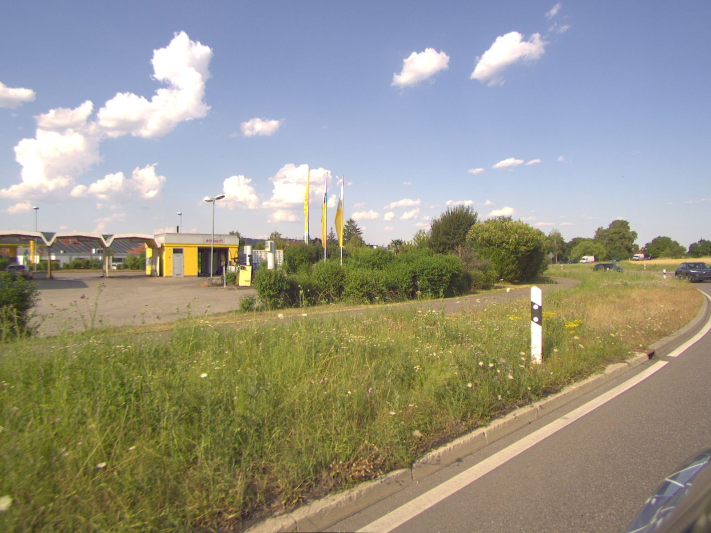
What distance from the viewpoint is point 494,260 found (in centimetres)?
2789

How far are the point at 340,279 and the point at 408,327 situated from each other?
8.73 metres

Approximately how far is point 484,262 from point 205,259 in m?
42.9

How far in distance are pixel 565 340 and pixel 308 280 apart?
30.4 ft

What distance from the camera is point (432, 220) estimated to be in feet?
228

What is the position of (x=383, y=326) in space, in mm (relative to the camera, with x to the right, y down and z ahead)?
(424, 875, 6765)

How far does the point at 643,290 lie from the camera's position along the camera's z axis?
20684mm

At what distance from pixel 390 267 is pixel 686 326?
9492 millimetres

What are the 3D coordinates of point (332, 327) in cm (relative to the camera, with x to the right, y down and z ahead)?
(-37, 93, 703)

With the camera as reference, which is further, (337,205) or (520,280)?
(337,205)

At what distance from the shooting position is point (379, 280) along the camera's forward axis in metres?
16.0

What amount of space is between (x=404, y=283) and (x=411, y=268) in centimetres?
70

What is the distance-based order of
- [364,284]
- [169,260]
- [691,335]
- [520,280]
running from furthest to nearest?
[169,260], [520,280], [364,284], [691,335]

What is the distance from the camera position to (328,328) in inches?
283

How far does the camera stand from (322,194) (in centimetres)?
3824

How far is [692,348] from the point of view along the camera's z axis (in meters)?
8.13

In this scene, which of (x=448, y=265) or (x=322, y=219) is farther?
(x=322, y=219)

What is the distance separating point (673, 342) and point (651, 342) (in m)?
0.89

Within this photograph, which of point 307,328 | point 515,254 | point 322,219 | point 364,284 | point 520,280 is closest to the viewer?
point 307,328

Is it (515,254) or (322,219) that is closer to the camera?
(515,254)

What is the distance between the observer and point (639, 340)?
761 cm

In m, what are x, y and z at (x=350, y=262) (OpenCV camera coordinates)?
(-0.19, -0.15, 17.45)

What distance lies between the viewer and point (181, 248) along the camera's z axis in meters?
44.8
